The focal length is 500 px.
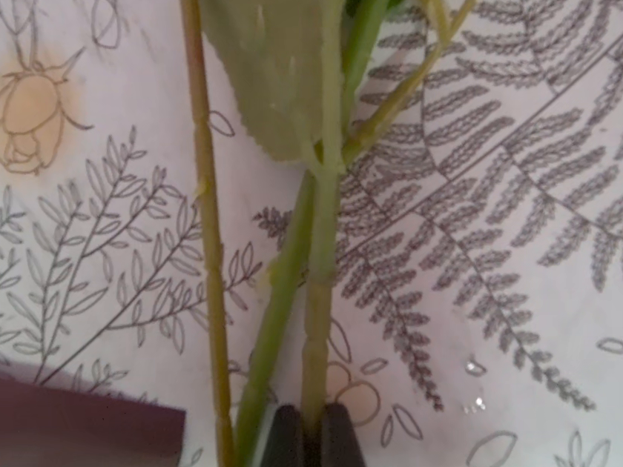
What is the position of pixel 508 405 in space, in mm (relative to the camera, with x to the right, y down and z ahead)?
(38, 30, 102)

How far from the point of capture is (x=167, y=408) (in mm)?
107

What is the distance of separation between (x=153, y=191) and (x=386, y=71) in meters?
0.051

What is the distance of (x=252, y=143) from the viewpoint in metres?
0.097

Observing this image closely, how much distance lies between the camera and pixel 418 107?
9.4 centimetres

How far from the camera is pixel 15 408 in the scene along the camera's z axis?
107 millimetres

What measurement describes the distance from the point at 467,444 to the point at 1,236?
0.101 metres

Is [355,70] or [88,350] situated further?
[88,350]

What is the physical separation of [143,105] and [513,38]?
73 millimetres

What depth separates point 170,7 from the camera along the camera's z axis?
0.094m

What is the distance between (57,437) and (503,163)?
0.102m

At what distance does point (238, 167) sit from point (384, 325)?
0.041 m

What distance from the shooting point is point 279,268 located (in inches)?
3.90

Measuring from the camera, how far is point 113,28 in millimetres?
95

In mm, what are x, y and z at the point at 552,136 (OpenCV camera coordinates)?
(46, -18, 93)

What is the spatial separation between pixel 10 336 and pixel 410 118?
0.091m

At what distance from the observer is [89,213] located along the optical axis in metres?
0.102

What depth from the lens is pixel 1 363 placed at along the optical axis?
0.355 feet

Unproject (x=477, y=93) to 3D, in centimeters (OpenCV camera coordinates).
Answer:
(3.2, -2.5, 9.2)
